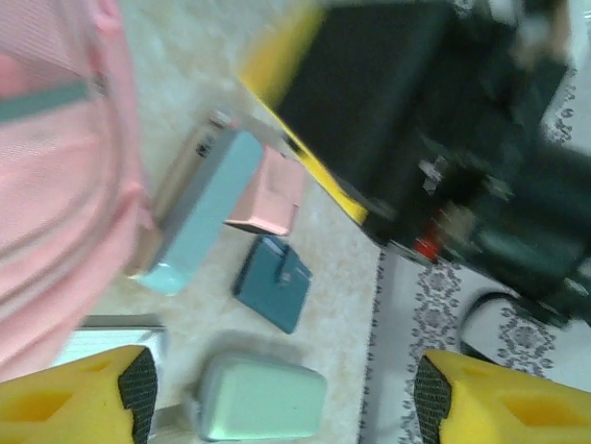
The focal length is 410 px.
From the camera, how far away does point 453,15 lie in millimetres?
112

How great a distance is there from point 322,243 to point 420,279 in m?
0.25

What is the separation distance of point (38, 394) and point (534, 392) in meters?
0.09

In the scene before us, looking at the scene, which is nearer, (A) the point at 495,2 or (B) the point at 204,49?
(A) the point at 495,2

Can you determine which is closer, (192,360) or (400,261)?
(192,360)

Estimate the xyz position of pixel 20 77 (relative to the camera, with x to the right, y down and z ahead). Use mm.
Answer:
(-132, -69, 190)

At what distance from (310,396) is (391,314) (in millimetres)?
302

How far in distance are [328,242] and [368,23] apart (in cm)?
45.2

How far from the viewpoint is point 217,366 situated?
0.39 metres

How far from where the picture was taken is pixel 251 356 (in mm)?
422

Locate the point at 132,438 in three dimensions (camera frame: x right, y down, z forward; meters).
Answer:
(-0.033, 0.044, 0.082)

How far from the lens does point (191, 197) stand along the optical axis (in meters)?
0.32

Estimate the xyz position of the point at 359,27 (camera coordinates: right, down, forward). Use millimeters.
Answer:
(18, -54, 113)

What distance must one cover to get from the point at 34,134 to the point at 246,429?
329 millimetres

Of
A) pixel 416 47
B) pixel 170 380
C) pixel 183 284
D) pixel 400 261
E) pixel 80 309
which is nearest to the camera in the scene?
pixel 416 47

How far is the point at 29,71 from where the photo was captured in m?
0.19

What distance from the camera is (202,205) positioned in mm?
318

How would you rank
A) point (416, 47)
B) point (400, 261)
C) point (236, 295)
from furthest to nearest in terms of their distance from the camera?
point (400, 261) > point (236, 295) > point (416, 47)

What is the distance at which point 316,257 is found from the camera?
1.762 feet

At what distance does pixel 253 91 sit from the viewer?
12.0 cm

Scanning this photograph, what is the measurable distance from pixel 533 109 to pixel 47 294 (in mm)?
217

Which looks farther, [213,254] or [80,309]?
[213,254]

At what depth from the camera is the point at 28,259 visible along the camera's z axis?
0.609 feet
